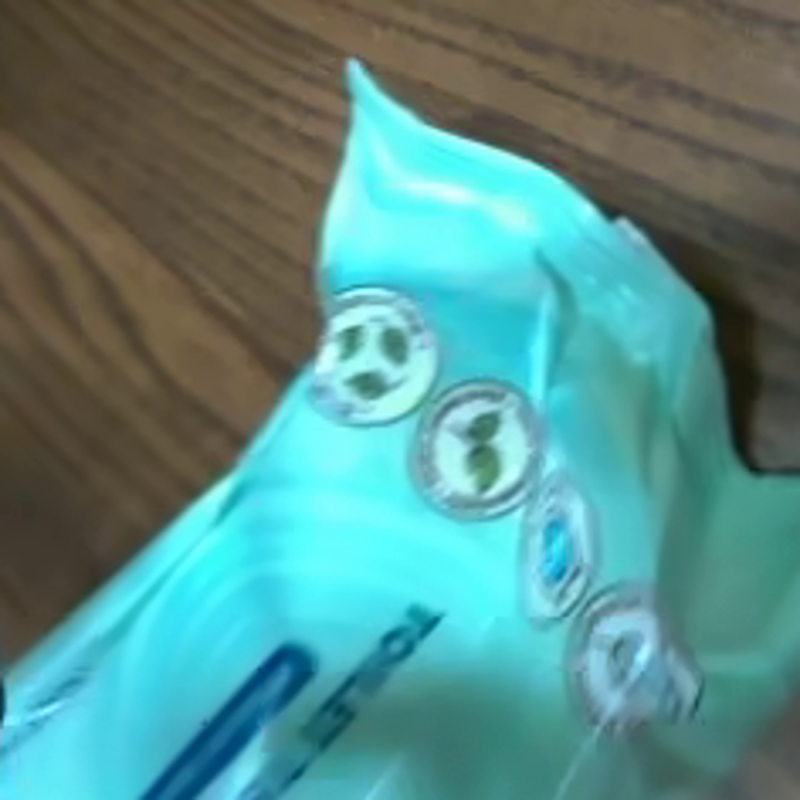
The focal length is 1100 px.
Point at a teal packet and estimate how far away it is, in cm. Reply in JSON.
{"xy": [459, 638], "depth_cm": 10.7}
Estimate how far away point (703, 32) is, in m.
0.14
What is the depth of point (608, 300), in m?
0.12
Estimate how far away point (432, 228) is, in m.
0.12
